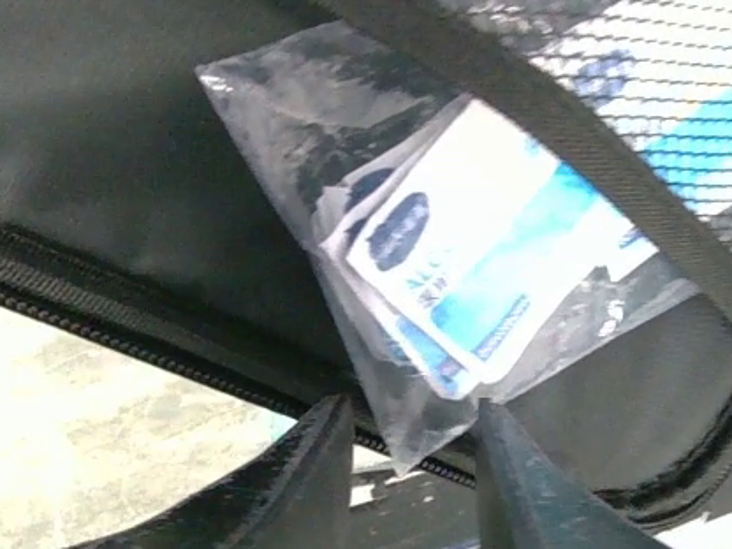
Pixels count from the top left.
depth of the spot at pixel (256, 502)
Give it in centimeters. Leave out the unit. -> 9.1
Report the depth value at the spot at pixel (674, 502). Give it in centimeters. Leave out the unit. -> 18.7
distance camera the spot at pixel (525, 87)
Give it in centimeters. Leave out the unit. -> 13.1
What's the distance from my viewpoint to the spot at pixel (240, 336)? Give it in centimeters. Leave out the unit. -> 14.8
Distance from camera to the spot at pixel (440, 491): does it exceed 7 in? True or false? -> True
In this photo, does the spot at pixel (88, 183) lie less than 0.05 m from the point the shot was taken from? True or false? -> False
